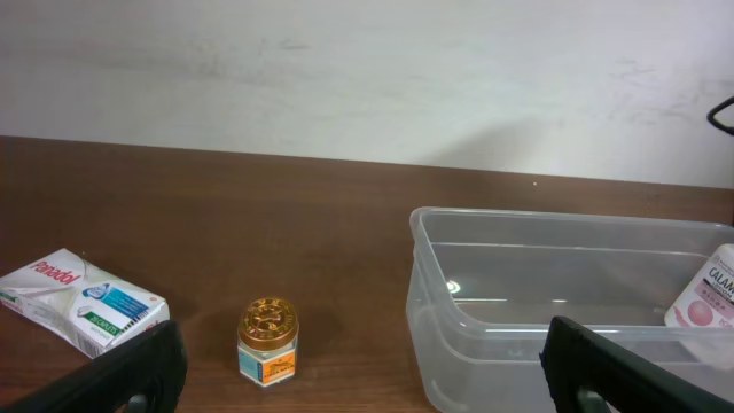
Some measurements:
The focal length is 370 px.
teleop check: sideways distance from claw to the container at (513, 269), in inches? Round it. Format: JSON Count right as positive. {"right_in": 5}
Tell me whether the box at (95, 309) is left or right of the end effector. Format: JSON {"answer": "left"}
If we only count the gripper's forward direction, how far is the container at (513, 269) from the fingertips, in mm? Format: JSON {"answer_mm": 217}
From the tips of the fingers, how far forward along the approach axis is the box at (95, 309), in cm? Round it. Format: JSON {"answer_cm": 13}
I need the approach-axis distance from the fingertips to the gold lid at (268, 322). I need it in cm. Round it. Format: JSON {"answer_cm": 12}
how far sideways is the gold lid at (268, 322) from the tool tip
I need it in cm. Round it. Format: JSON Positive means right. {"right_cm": -7}
